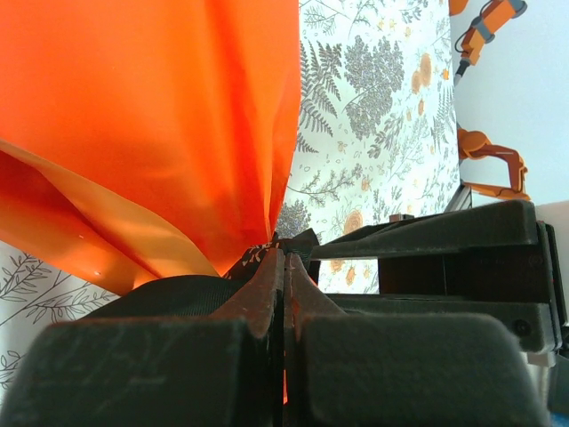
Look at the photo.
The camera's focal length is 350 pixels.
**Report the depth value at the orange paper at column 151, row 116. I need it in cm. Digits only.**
17.1

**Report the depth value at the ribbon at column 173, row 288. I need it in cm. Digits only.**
15.3

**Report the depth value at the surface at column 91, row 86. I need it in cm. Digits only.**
15.2

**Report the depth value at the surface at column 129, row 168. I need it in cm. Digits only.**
16.9

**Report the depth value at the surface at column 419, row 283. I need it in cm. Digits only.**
21.1

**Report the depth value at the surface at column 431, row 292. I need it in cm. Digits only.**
20.4

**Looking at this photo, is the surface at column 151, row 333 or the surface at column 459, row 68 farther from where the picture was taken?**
surface at column 459, row 68

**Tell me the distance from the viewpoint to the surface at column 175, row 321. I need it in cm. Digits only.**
3.4

